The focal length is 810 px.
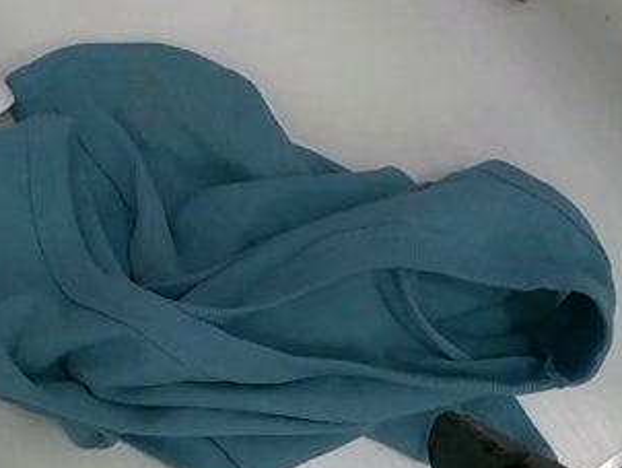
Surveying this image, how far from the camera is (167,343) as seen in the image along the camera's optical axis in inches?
12.24

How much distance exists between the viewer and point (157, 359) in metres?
0.310

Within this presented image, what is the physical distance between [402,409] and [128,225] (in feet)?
0.496

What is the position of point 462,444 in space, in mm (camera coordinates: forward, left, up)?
(140, -26, -37)

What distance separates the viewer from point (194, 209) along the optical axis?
1.206 ft

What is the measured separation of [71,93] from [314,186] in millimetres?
123

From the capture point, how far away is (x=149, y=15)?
0.416m

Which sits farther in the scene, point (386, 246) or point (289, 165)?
point (289, 165)

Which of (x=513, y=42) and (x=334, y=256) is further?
(x=513, y=42)

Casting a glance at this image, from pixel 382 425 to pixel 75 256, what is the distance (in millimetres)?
160

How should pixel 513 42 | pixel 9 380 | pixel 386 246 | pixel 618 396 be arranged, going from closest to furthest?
pixel 9 380
pixel 386 246
pixel 618 396
pixel 513 42

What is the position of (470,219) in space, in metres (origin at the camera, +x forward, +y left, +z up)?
(0.356, -0.067, 0.005)

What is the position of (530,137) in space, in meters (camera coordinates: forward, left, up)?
(0.447, -0.113, 0.049)

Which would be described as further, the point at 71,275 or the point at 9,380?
the point at 71,275

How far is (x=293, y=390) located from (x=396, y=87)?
18.0 cm

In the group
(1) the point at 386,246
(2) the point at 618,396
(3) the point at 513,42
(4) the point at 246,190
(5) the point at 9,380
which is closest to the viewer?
(5) the point at 9,380

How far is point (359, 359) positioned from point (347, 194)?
76mm

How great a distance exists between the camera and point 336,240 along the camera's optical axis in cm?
34.0

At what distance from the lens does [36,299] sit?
0.322 meters

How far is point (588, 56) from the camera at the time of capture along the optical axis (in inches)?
18.48

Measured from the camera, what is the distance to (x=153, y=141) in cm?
38.2

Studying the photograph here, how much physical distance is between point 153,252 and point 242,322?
5.9 cm

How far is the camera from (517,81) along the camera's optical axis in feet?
1.491
